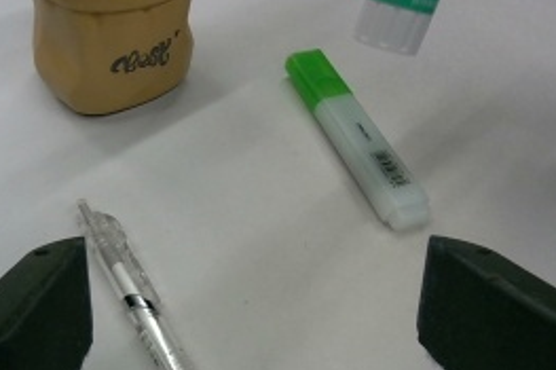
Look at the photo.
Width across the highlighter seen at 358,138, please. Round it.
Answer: Probably around 2 cm.
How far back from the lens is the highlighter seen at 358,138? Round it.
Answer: About 23 cm from the camera.
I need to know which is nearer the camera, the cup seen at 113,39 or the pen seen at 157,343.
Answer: The pen.
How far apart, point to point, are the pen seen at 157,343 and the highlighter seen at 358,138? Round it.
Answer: 14 cm or so.
